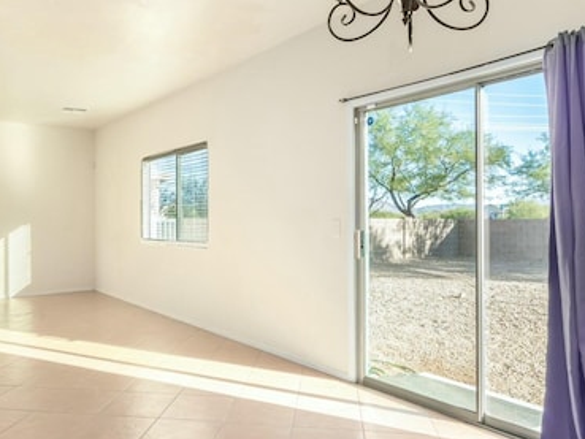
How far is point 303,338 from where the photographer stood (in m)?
4.12

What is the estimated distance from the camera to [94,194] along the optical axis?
26.1ft

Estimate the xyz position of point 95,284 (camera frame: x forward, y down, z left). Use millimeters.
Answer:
(7998, 1020, 3105)

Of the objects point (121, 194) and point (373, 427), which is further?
point (121, 194)

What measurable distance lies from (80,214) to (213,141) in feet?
12.2

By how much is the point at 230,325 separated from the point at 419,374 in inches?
82.0

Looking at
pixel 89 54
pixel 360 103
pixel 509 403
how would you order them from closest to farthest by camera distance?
1. pixel 509 403
2. pixel 360 103
3. pixel 89 54

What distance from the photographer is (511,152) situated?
2.86 m

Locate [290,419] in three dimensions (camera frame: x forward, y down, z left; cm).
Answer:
(307, 116, 2)

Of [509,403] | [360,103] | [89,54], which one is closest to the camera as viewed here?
[509,403]

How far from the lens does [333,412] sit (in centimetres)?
318

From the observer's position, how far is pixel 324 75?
152 inches

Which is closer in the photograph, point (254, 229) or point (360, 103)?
point (360, 103)

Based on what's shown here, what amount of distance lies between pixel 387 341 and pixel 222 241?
2066mm

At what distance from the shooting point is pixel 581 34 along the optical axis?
2.34 meters

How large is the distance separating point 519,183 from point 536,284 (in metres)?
0.53

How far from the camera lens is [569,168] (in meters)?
2.37

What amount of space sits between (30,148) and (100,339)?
3.87 meters

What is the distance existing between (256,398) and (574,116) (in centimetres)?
241

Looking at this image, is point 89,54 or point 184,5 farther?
point 89,54

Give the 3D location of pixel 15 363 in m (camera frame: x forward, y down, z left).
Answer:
(4.02, 1.15, 2.22)

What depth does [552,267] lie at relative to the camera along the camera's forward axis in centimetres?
246

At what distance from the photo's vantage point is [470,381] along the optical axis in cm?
314
